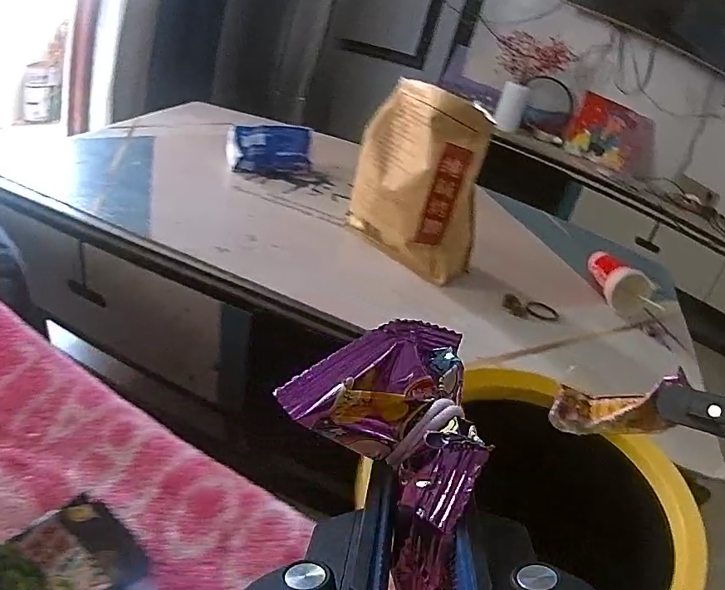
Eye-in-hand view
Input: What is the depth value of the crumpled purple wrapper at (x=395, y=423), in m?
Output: 0.109 m
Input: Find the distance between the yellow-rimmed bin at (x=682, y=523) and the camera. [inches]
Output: 12.2 in
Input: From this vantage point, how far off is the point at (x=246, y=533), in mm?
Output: 202 mm
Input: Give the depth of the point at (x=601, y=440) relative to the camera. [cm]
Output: 39.9 cm
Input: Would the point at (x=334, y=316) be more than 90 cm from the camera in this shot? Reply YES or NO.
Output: NO
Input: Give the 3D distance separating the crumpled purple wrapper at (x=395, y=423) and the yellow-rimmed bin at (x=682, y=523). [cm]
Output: 34.4 cm
